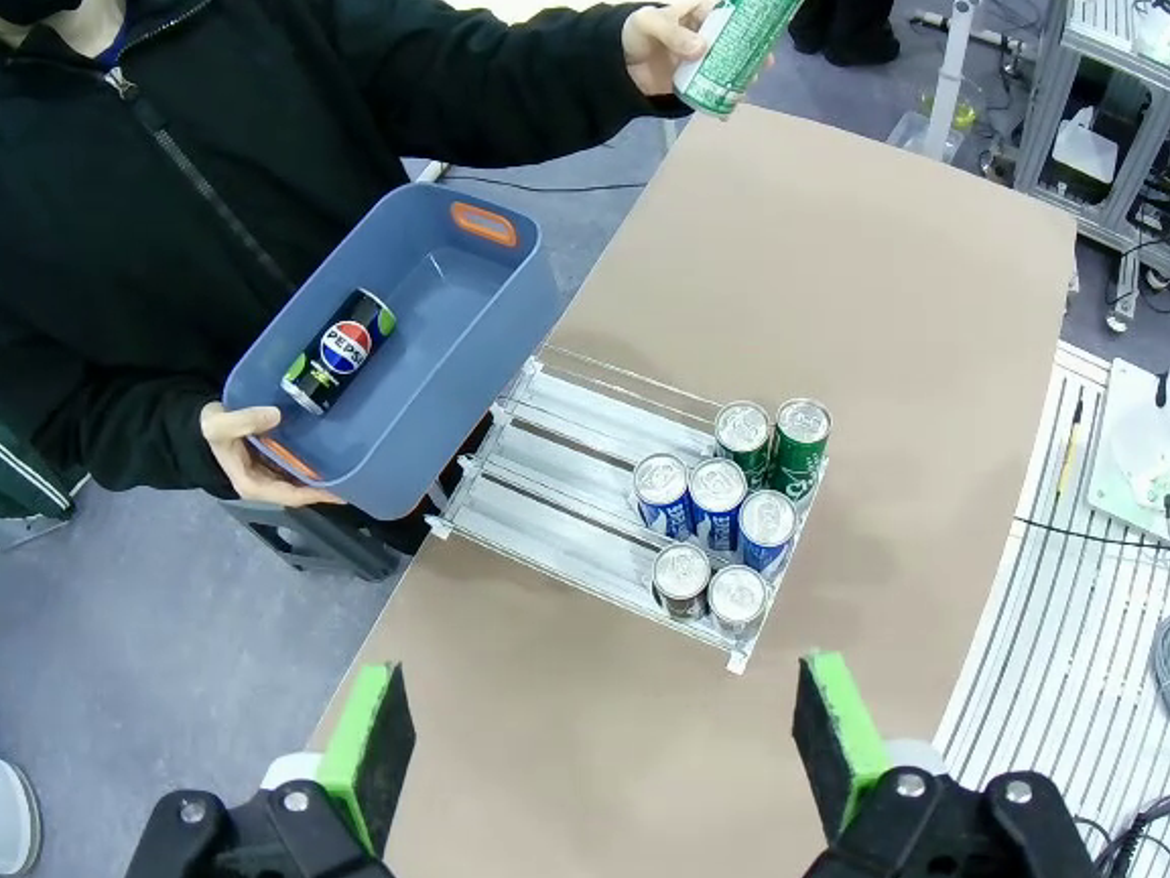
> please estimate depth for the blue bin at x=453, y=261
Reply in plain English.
The camera is separated from the blue bin at x=453, y=261 by 70.8 cm.
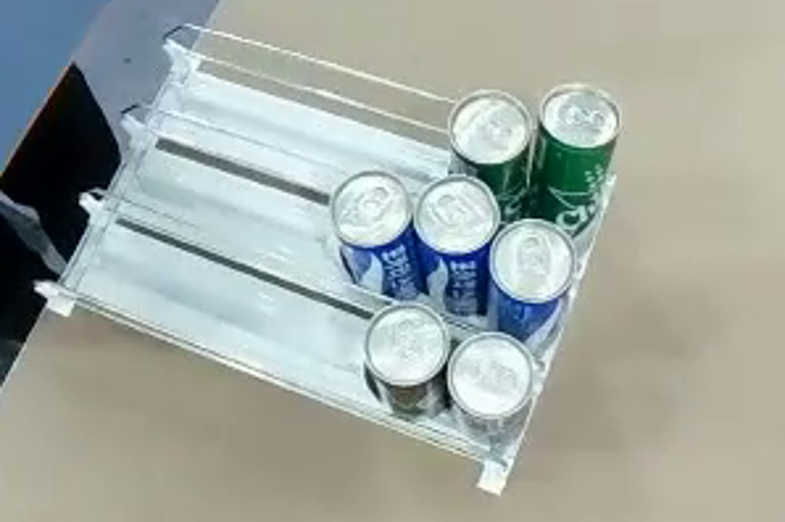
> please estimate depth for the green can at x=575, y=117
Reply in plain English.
The camera is separated from the green can at x=575, y=117 by 57.0 cm.
